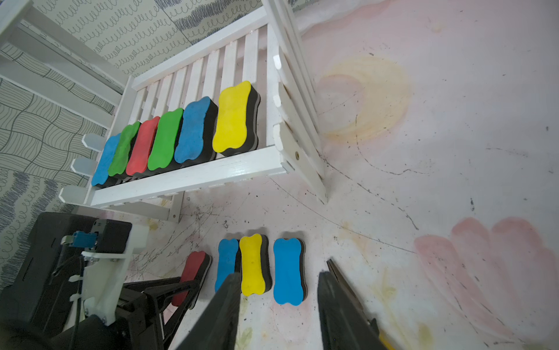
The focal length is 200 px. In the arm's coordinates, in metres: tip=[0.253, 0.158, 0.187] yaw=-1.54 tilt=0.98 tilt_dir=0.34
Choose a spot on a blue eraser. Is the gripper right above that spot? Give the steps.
Blue eraser: at (290, 287)
Spot straight below the gripper: (336, 277)
Error right in the picture ≈ -0.053 m
Error up in the picture ≈ -0.010 m
Picture right, in the arm's axes = (cos(yaw), sin(yaw)) = (cos(-1.54), sin(-1.54)) = (0.031, -1.000)
Picture up, in the arm's axes = (-sin(yaw), cos(yaw)) = (1.000, 0.031)
Move = error right * picture right + error up * picture up = -0.053 * (0.031, -1.000) + (-0.010) * (1.000, 0.031) = (-0.012, 0.053) m
New position = tip + move = (0.253, 0.158) + (-0.012, 0.053) = (0.241, 0.211) m
Length of the move = sqrt((-0.012)^2 + 0.053^2) = 0.054 m
Lined up (within 0.02 m)? 0.054 >= 0.02, so no
